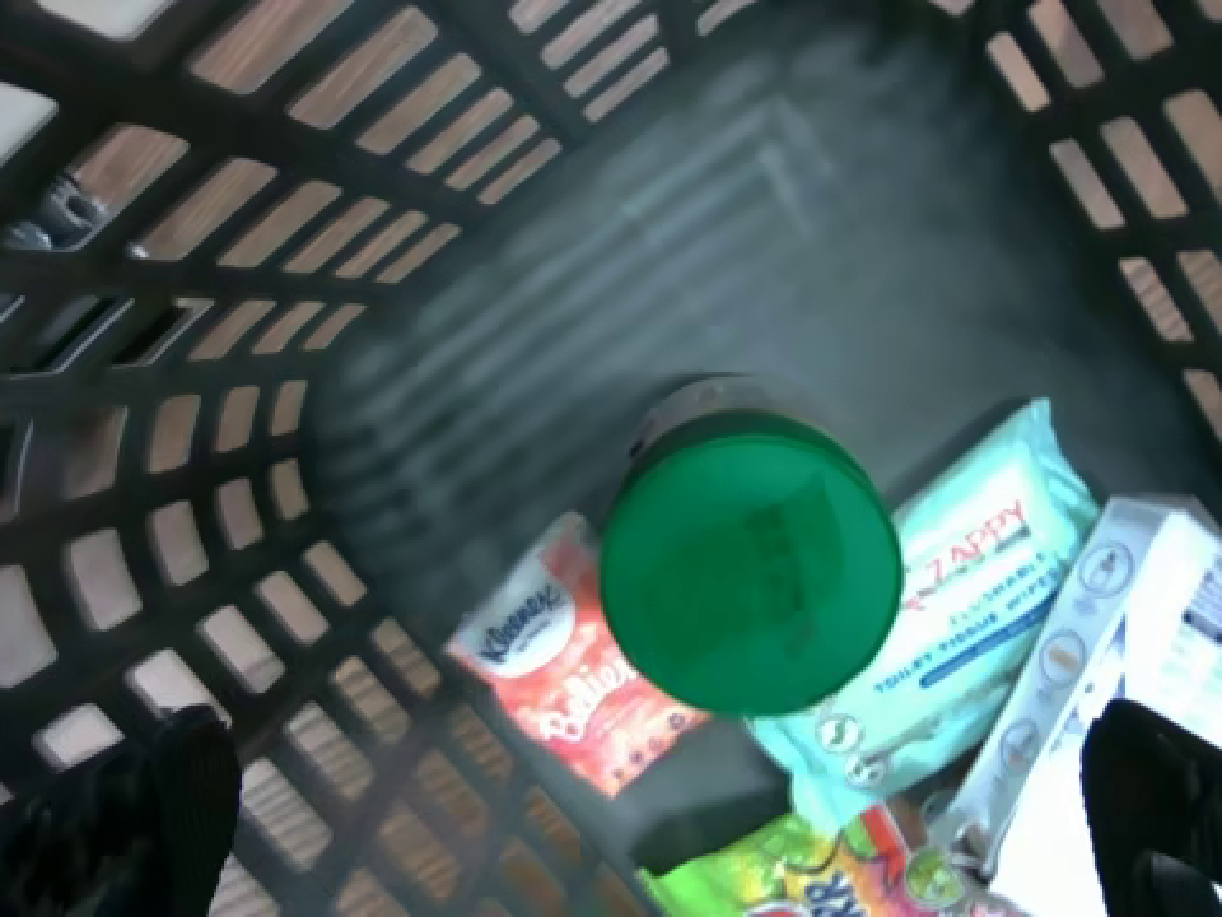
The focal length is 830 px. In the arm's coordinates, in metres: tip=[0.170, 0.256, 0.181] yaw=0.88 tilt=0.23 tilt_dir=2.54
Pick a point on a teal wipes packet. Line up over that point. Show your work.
Teal wipes packet: at (983, 574)
Spot straight below the gripper: (669, 538)
Gap right in the picture ~ 0.090 m
Gap up in the picture ~ -0.031 m
Picture right, in the arm's axes = (cos(yaw), sin(yaw)) = (cos(0.88), sin(0.88)) = (0.637, 0.771)
Picture up, in the arm's axes = (-sin(yaw), cos(yaw)) = (-0.771, 0.637)
Move = gap right * picture right + gap up * picture up = 0.090 * (0.637, 0.771) + (-0.031) * (-0.771, 0.637) = (0.081, 0.050) m
New position = tip + move = (0.170, 0.256) + (0.081, 0.050) = (0.251, 0.306) m
Distance to move = sqrt(0.081**2 + 0.050**2) = 0.095 m
Already lined up (within 0.02 m)? 0.095 >= 0.02, so no
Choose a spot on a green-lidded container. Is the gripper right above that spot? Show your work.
Green-lidded container: at (754, 574)
Spot straight below the gripper: (669, 538)
Gap right in the picture ~ 0.018 m
Gap up in the picture ~ -0.007 m
Picture right, in the arm's axes = (cos(yaw), sin(yaw)) = (cos(0.88), sin(0.88)) = (0.637, 0.771)
Picture up, in the arm's axes = (-sin(yaw), cos(yaw)) = (-0.771, 0.637)
Move = gap right * picture right + gap up * picture up = 0.018 * (0.637, 0.771) + (-0.007) * (-0.771, 0.637) = (0.017, 0.009) m
New position = tip + move = (0.170, 0.256) + (0.017, 0.009) = (0.187, 0.265) m
Distance to move = sqrt(0.017**2 + 0.009**2) = 0.019 m
Lined up (within 0.02 m)? 0.019 < 0.02, so yes
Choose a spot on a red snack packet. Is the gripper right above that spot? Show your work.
Red snack packet: at (548, 673)
Spot straight below the gripper: (669, 538)
Gap right in the picture ~ -0.036 m
Gap up in the picture ~ -0.062 m
Picture right, in the arm's axes = (cos(yaw), sin(yaw)) = (cos(0.88), sin(0.88)) = (0.637, 0.771)
Picture up, in the arm's axes = (-sin(yaw), cos(yaw)) = (-0.771, 0.637)
Move = gap right * picture right + gap up * picture up = -0.036 * (0.637, 0.771) + (-0.062) * (-0.771, 0.637) = (0.025, -0.067) m
New position = tip + move = (0.170, 0.256) + (0.025, -0.067) = (0.195, 0.189) m
Distance to move = sqrt(0.025**2 + (-0.067)**2) = 0.072 m
Lined up (within 0.02 m)? 0.072 >= 0.02, so no
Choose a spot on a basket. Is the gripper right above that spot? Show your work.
Basket: at (232, 383)
Spot straight below the gripper: (669, 538)
Gap right in the picture ~ -0.113 m
Gap up in the picture ~ 0.024 m
Picture right, in the arm's axes = (cos(yaw), sin(yaw)) = (cos(0.88), sin(0.88)) = (0.637, 0.771)
Picture up, in the arm's axes = (-sin(yaw), cos(yaw)) = (-0.771, 0.637)
Move = gap right * picture right + gap up * picture up = -0.113 * (0.637, 0.771) + 0.024 * (-0.771, 0.637) = (-0.090, -0.072) m
New position = tip + move = (0.170, 0.256) + (-0.090, -0.072) = (0.080, 0.184) m
Distance to move = sqrt((-0.090)**2 + (-0.072)**2) = 0.115 m
Lined up (within 0.02 m)? 0.115 >= 0.02, so no
